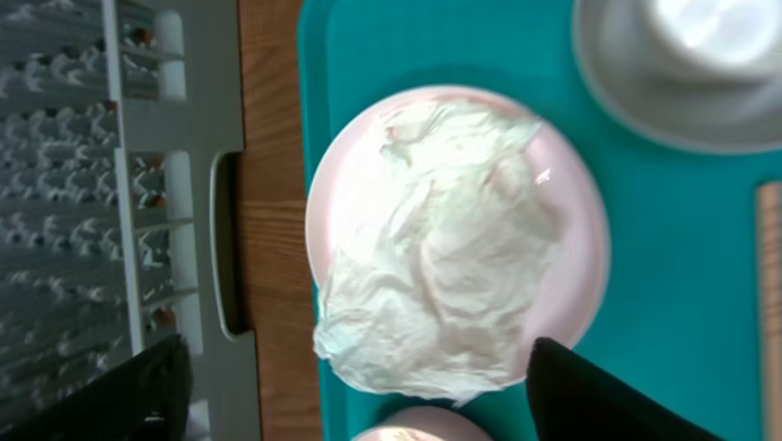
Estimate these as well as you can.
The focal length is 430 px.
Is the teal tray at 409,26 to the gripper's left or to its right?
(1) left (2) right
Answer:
(2) right
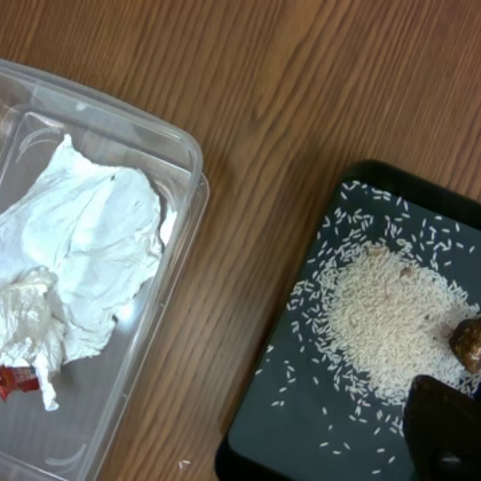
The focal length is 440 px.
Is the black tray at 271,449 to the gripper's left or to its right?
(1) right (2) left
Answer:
(1) right
